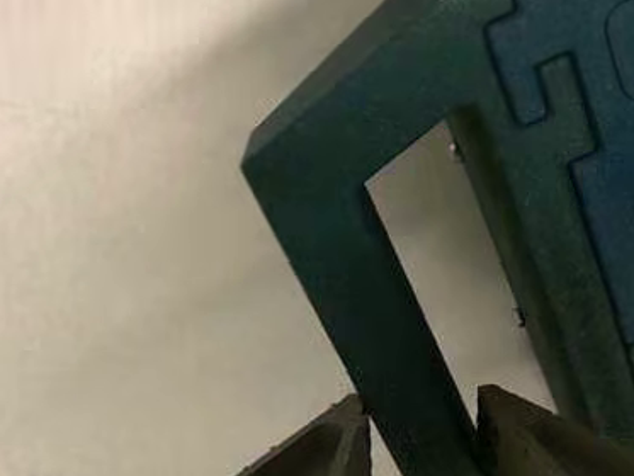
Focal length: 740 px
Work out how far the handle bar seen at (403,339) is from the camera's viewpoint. Roughly 12.4 cm.
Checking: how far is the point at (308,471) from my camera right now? That's 9.9 cm.
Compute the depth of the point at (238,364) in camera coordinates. I'd estimate 22.8 cm.
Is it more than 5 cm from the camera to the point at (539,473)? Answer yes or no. yes
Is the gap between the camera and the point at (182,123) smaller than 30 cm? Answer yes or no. yes
